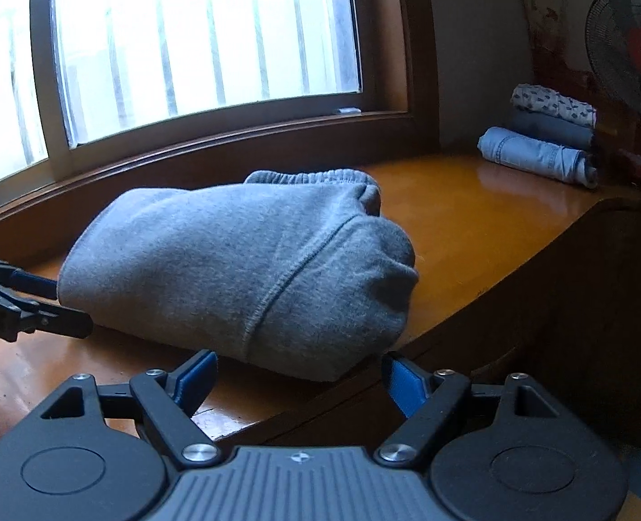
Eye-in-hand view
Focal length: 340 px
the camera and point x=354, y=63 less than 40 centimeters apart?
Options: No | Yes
No
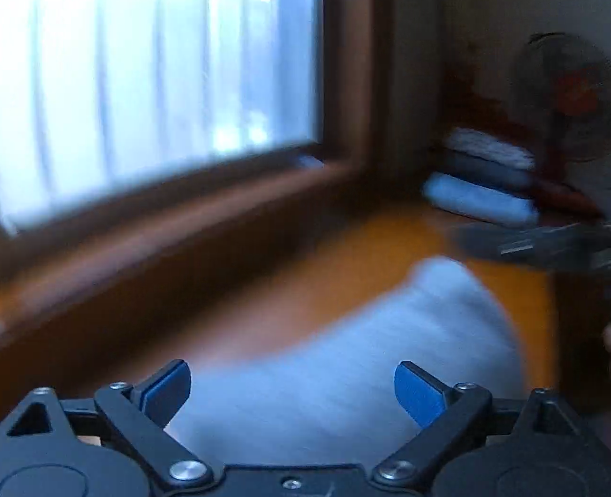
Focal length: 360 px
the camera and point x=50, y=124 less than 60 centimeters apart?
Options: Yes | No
Yes
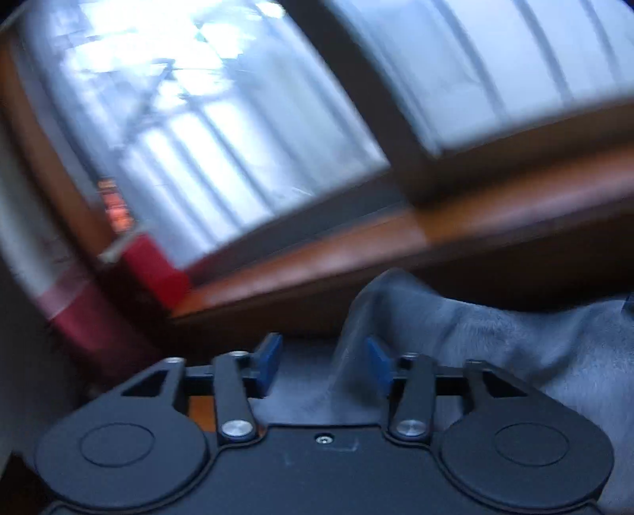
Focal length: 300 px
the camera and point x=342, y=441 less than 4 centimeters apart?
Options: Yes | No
No
